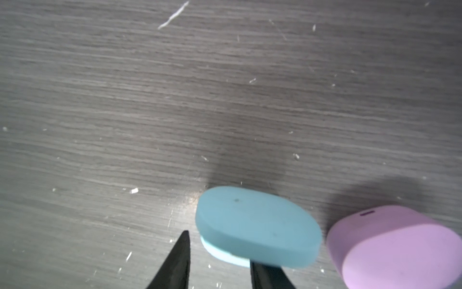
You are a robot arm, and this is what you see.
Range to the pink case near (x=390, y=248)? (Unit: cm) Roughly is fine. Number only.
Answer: 8
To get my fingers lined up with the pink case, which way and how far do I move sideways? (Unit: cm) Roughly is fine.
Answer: 9 right
